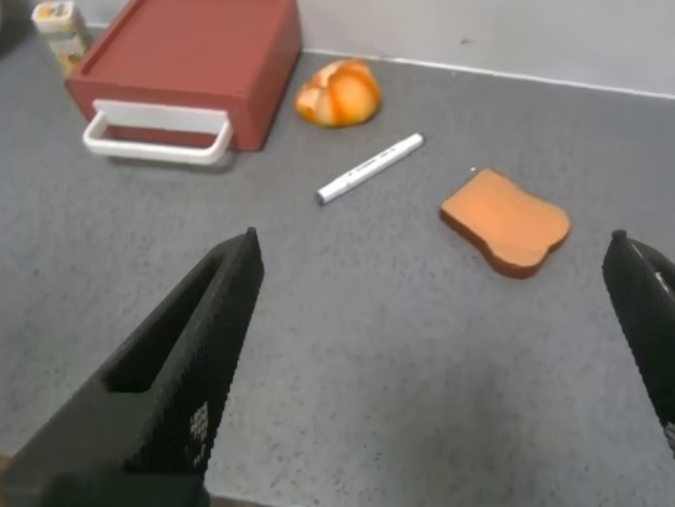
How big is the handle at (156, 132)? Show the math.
Real size ≈ 15.4 cm
Edge pixels: (88, 126), (229, 139)
Size in pixels = √((229 − 88)² + (139 − 126)²) = 142 px
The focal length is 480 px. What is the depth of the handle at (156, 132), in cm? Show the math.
Depth = focal length × real size / size in pixels = 480 × 15.4 / 142 = 52.1 cm
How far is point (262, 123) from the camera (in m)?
0.542
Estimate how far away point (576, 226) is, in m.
0.501
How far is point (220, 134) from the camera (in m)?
0.501
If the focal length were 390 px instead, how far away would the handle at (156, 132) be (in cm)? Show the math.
Depth = focal length × real size / size in pixels = 390 × 15.4 / 142 = 42.3 cm
